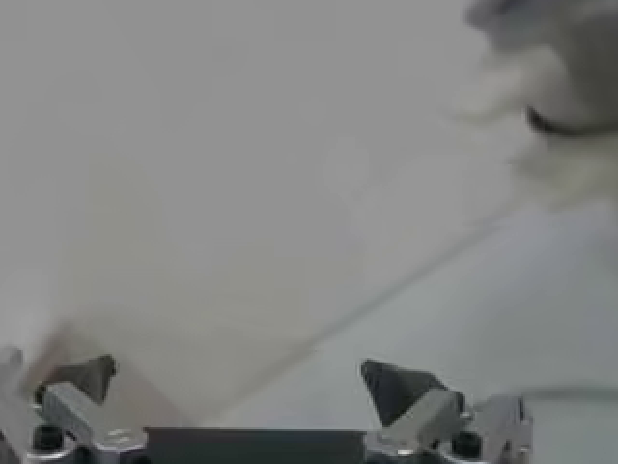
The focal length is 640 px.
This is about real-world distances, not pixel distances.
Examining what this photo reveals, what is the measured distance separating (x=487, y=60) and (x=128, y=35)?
1.273ft

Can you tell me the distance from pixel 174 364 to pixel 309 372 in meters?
0.150

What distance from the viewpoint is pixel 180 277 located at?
0.668 m

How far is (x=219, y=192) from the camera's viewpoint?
0.651m

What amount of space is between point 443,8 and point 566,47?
355 millimetres

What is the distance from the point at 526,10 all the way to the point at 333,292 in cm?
42.0

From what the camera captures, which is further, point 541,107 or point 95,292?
point 95,292

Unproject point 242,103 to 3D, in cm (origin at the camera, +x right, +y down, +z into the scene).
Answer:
(-6.9, -12.9, 63.4)

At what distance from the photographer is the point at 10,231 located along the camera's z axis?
2.100ft

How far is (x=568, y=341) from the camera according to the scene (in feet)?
1.512

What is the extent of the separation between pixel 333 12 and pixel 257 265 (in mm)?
265

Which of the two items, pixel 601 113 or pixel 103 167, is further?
pixel 103 167

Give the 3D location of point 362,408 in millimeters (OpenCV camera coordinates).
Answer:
(42, 147, 545)

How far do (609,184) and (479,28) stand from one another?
10.7 cm

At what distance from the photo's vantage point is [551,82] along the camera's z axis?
1.047ft

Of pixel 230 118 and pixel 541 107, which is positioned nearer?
pixel 541 107

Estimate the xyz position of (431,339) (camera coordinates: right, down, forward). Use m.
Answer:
(0.102, 0.092, 0.570)

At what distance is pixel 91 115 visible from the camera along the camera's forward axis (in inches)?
24.51

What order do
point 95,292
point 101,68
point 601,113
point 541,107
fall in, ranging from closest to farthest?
point 601,113, point 541,107, point 101,68, point 95,292

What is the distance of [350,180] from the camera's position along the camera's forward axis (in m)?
0.660

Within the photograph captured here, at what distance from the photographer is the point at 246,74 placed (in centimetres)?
62.8

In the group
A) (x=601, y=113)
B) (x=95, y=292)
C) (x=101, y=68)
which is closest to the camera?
(x=601, y=113)

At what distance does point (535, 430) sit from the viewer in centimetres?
41.3
